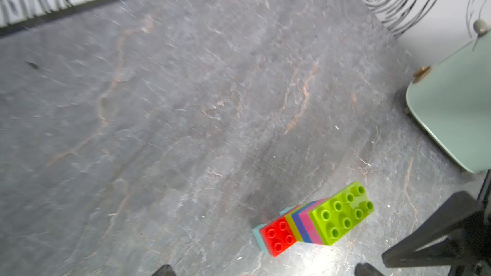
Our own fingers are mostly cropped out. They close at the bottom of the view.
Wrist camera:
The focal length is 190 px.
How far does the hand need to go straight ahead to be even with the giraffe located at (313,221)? 7.2 cm
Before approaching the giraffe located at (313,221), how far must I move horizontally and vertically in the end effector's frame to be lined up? 4.4 cm to the right, 3.7 cm down
